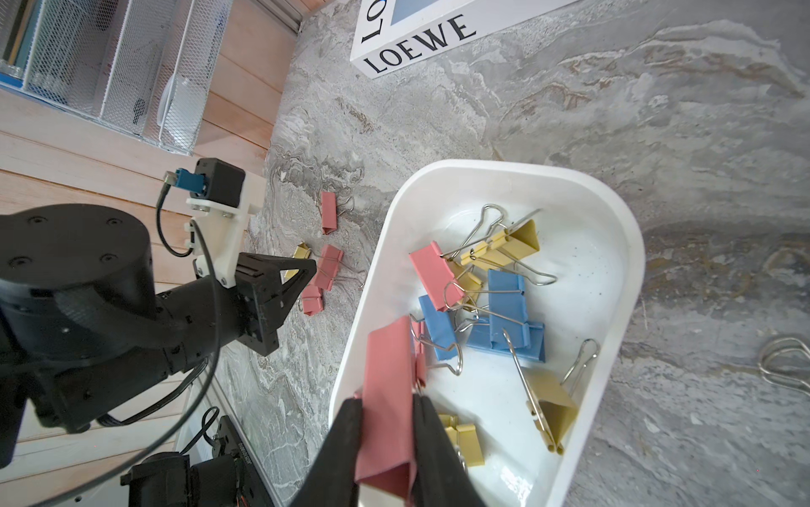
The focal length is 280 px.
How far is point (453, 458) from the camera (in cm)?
6.6
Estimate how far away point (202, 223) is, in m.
0.21
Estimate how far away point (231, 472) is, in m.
0.40
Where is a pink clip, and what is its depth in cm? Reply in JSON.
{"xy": [431, 266], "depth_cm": 23.8}
